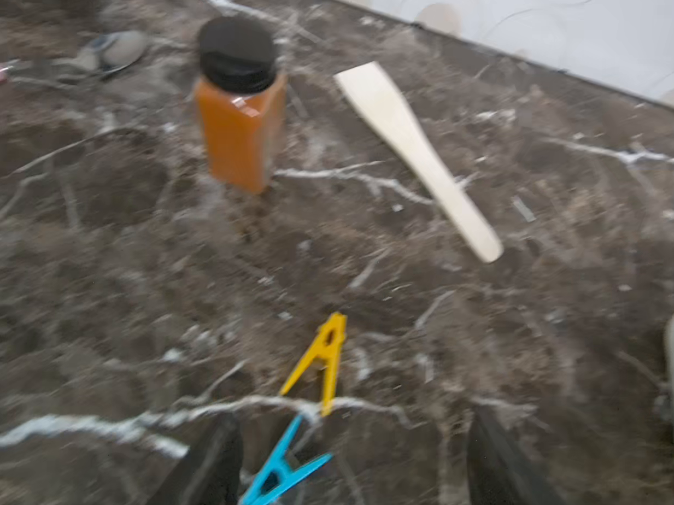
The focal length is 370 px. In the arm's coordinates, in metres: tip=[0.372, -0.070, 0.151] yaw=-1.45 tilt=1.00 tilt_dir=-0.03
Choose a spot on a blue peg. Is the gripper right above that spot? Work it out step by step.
Blue peg: pixel (282, 471)
Where the gripper would land: (299, 441)
Offset right in the picture: about -0.010 m
Offset up in the picture: about -0.014 m
Picture right, in the arm's axes = (cos(yaw), sin(yaw)) = (cos(-1.45), sin(-1.45)) = (0.121, -0.993)
Picture up, in the arm's axes = (-sin(yaw), cos(yaw)) = (0.993, 0.121)
Move = offset right * picture right + offset up * picture up = -0.010 * (0.121, -0.993) + (-0.014) * (0.993, 0.121) = (-0.015, 0.008) m
Target = tip + move = (0.372, -0.070) + (-0.015, 0.008) = (0.357, -0.062) m
Length of the move = sqrt((-0.015)^2 + 0.008^2) = 0.017 m
Lined up (within 0.02 m)? 0.017 < 0.02, so yes
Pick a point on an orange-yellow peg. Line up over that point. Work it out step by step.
Orange-yellow peg: pixel (333, 350)
Where the gripper would land: (299, 441)
Offset right in the picture: about 0.018 m
Offset up in the picture: about 0.048 m
Picture right, in the arm's axes = (cos(yaw), sin(yaw)) = (cos(-1.45), sin(-1.45)) = (0.121, -0.993)
Picture up, in the arm's axes = (-sin(yaw), cos(yaw)) = (0.993, 0.121)
Move = offset right * picture right + offset up * picture up = 0.018 * (0.121, -0.993) + 0.048 * (0.993, 0.121) = (0.050, -0.012) m
Target = tip + move = (0.372, -0.070) + (0.050, -0.012) = (0.422, -0.082) m
Length of the move = sqrt(0.050^2 + (-0.012)^2) = 0.051 m
Already lined up (within 0.02 m)? 0.051 >= 0.02, so no
